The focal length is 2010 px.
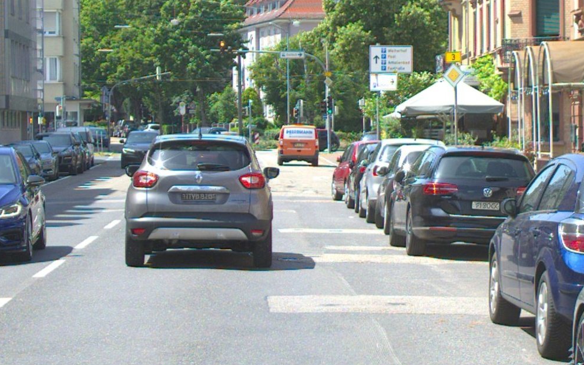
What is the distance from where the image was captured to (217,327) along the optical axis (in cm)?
1667

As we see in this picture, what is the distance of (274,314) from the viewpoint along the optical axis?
18.0 metres

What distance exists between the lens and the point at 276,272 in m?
23.3

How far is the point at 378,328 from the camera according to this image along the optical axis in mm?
16724

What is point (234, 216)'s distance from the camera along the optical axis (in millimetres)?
22850

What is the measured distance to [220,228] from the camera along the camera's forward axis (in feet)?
75.0

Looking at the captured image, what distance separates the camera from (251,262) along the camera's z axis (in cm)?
2540

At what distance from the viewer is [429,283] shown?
73.1 ft

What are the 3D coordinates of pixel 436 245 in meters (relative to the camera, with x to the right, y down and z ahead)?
(1.87, 0.80, 26.03)

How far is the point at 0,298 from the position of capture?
1926cm
